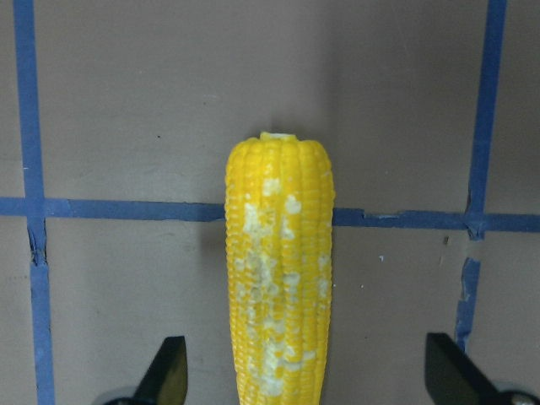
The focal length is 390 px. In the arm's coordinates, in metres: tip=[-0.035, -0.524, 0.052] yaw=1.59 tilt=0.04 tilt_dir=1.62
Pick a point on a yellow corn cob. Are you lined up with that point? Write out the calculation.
Yellow corn cob: pixel (278, 179)
Going straight down, the gripper lands at: (299, 332)
Error right in the image: about -0.009 m
Error up in the image: about 0.067 m
Image right, in the arm's axes = (cos(yaw), sin(yaw)) = (cos(1.59), sin(1.59)) = (-0.019, 1.000)
Image up, in the arm's axes = (-sin(yaw), cos(yaw)) = (-1.000, -0.019)
Move = error right * image right + error up * image up = -0.009 * (-0.019, 1.000) + 0.067 * (-1.000, -0.019) = (-0.067, -0.010) m
Target = tip + move = (-0.035, -0.524) + (-0.067, -0.010) = (-0.102, -0.534) m
Length of the move = sqrt((-0.067)^2 + (-0.010)^2) = 0.068 m
Lined up (within 0.02 m)? 0.068 >= 0.02, so no
